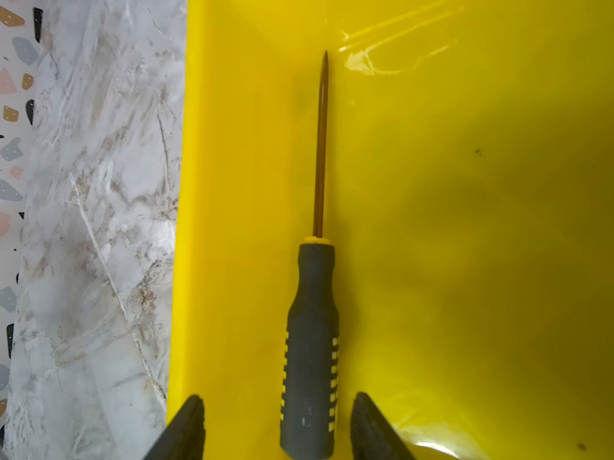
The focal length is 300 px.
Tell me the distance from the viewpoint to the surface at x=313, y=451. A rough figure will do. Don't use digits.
twelve centimetres
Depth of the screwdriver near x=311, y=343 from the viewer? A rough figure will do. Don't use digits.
thirteen centimetres
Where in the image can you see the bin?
x=507, y=204
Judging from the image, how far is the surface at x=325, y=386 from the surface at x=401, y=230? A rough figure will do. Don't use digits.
seven centimetres
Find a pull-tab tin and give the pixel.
pull-tab tin not visible
